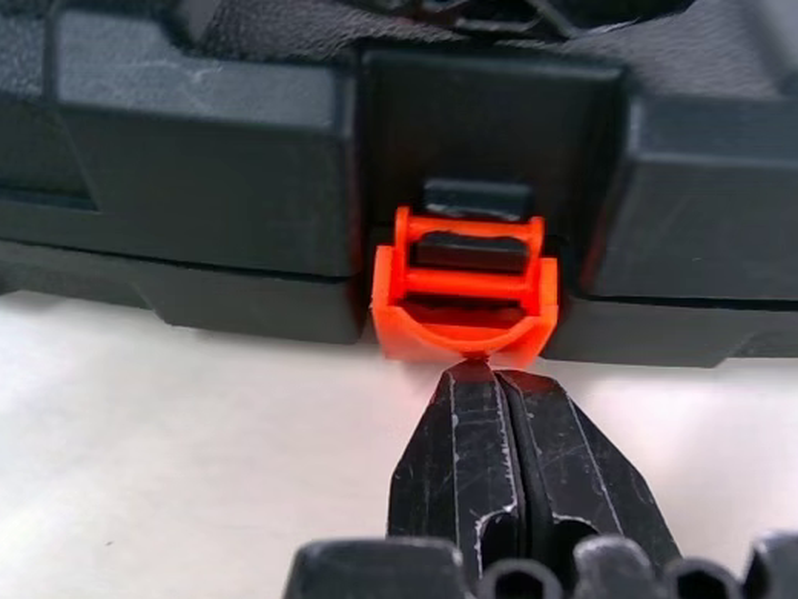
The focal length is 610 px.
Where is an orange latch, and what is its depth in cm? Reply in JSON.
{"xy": [436, 314], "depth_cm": 8.9}
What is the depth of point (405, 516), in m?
0.065
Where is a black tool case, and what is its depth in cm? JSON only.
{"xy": [732, 162], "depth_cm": 7.0}
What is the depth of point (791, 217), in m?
0.076
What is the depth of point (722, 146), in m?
0.070
